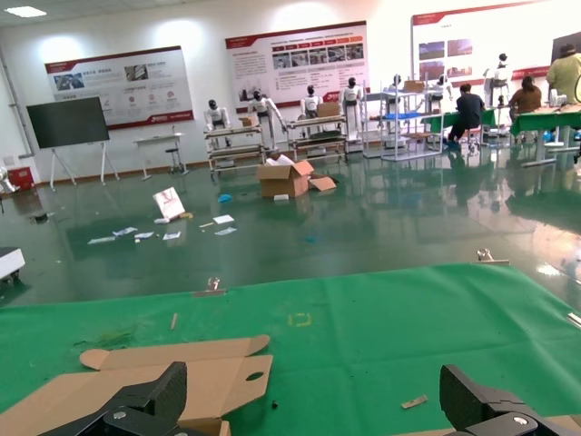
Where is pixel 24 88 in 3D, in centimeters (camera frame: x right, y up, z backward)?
(-471.9, 232.3, -620.2)

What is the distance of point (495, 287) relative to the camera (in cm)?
64.0

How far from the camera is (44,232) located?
4.284 metres

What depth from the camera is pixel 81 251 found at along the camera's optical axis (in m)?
3.562

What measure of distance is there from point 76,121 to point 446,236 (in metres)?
6.238

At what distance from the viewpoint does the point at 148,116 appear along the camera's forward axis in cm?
654.0

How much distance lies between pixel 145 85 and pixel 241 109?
175.3 cm

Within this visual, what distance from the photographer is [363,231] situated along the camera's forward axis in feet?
11.069

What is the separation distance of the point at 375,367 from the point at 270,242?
286.4 cm

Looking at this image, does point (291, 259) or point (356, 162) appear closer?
point (291, 259)

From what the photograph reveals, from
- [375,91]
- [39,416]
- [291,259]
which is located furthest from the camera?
[375,91]

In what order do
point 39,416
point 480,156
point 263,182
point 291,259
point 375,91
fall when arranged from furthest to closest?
point 375,91
point 480,156
point 263,182
point 291,259
point 39,416

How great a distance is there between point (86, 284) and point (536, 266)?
11.214 feet

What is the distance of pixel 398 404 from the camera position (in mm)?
424

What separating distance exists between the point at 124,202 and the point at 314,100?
379.5cm

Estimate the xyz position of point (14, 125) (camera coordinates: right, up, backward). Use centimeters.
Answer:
(-484.8, 165.0, -614.1)

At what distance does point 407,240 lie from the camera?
122.24 inches

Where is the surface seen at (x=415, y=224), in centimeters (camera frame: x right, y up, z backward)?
(118.3, -4.4, -342.3)

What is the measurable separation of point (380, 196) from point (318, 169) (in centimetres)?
187.9

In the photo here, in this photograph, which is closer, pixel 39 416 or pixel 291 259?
pixel 39 416

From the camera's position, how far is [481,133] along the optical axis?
607.2 centimetres

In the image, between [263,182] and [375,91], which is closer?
[263,182]

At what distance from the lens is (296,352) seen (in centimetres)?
54.0
